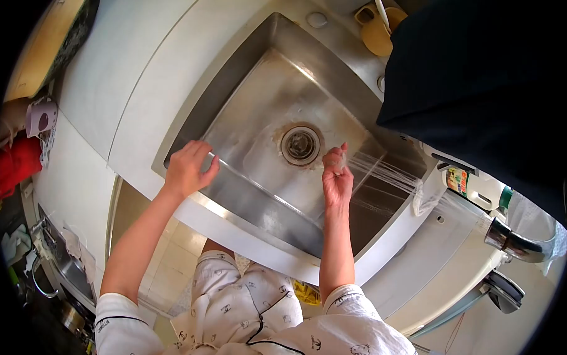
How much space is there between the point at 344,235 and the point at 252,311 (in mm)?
289

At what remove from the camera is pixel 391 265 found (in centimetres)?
51.1

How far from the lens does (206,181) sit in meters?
0.328

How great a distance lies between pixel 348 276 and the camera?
0.345 metres

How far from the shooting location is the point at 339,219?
14.92 inches

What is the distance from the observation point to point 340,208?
38.3 cm

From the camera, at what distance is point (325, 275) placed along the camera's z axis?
1.166 feet

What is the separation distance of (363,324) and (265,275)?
0.416 m

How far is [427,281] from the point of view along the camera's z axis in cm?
40.5

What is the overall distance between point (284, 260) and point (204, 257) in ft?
0.989

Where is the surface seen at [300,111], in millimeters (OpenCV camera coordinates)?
(45, -176, 488)

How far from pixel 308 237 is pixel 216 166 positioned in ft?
1.068

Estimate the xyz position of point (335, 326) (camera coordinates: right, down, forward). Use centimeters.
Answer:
(7.4, 21.5, 20.7)

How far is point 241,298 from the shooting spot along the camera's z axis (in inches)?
16.05

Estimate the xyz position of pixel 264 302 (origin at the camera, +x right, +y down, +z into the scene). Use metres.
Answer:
(-0.053, 0.340, 0.441)

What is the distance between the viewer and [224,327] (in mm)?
320
